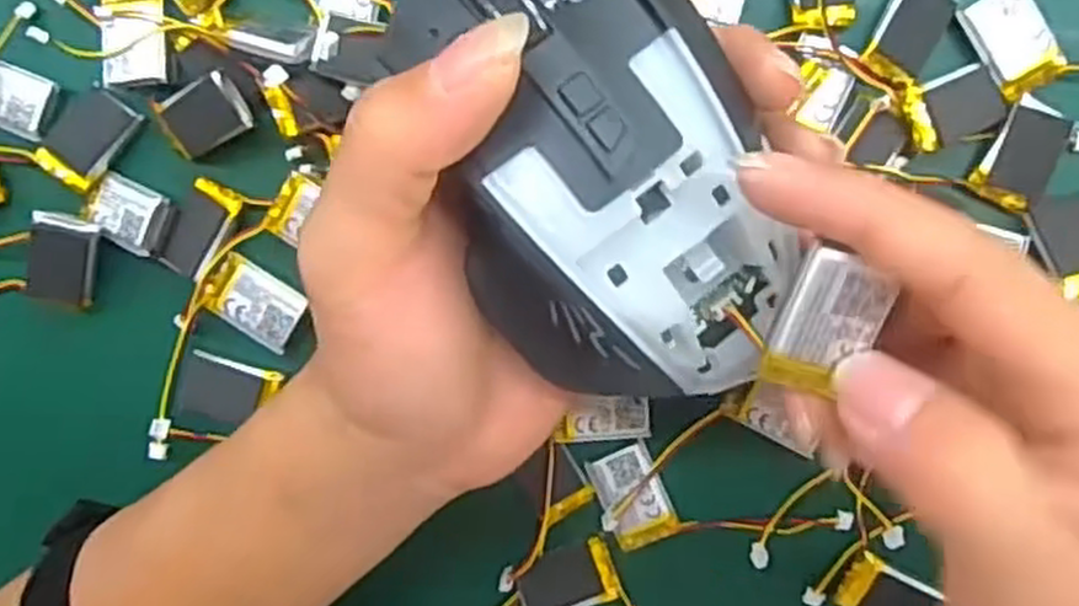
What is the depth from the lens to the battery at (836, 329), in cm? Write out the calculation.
Edges: (852, 254), (789, 391)
True size parallel to the image plane ~ 3.0 cm
Size in pixels = sqrt((852 - 789)**2 + (391 - 254)**2) = 151 px
Focal length ~ 940 px
Distance = focal length * true size / size in pixels = 940 * 3.0 / 151 = 18.7 cm
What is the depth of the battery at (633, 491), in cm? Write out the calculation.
Edges: (610, 454), (649, 544)
True size parallel to the image plane ~ 3.1 cm
Size in pixels = sqrt((649 - 610)**2 + (544 - 454)**2) = 98 px
Distance = focal length * true size / size in pixels = 940 * 3.1 / 98 = 29.7 cm
